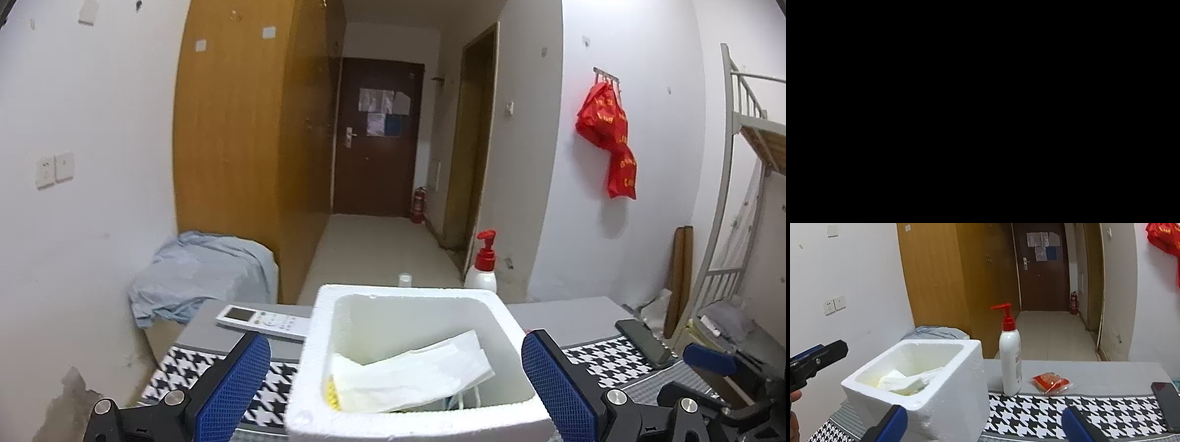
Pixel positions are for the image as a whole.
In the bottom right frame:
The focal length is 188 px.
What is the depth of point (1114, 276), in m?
1.27
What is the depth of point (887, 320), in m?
1.39
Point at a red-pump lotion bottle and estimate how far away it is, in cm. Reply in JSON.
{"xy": [1009, 356], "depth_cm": 37.2}
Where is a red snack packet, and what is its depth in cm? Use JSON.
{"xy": [1050, 382], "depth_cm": 40.2}
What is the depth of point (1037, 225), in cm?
294.6
